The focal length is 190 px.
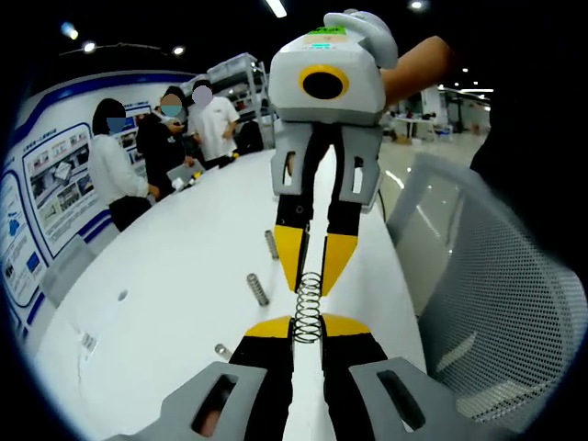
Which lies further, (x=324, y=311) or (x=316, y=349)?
(x=324, y=311)

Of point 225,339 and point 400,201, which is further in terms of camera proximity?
point 400,201

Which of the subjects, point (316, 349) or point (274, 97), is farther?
point (316, 349)

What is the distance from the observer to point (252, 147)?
2217 millimetres

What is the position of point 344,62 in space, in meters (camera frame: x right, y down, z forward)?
(0.023, -0.083, 0.072)

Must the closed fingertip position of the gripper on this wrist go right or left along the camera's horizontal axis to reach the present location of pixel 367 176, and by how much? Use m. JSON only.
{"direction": "right", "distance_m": 0.042}

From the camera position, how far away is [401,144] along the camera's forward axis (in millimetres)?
4049

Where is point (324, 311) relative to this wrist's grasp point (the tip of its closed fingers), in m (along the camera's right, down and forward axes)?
(0.029, 0.056, 0.123)

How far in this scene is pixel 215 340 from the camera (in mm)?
218

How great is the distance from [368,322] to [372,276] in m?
0.081

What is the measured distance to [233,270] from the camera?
344mm

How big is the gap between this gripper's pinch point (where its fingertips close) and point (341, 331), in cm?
3.7

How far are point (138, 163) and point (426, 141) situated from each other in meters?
5.931

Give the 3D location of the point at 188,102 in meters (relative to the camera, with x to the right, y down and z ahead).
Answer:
(-1.705, -1.886, 2.182)

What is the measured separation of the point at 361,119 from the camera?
116mm

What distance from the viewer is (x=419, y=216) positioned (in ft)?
1.013

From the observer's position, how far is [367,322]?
21.1cm

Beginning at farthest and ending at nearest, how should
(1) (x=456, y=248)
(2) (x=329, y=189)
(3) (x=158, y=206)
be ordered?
(3) (x=158, y=206), (2) (x=329, y=189), (1) (x=456, y=248)

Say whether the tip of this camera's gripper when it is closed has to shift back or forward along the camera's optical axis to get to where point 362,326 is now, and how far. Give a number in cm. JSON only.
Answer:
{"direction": "back", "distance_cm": 3.1}

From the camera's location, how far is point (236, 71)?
1731mm

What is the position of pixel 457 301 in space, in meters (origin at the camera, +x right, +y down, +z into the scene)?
(0.207, 0.101, 0.180)

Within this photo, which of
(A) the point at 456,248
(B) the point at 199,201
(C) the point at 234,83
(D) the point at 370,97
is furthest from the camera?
(C) the point at 234,83

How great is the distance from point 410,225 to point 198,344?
0.411 m

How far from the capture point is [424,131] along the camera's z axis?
157.41 inches

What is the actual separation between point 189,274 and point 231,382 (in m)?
0.366

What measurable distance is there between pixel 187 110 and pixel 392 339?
3590 millimetres

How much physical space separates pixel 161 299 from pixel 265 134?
2.318 meters
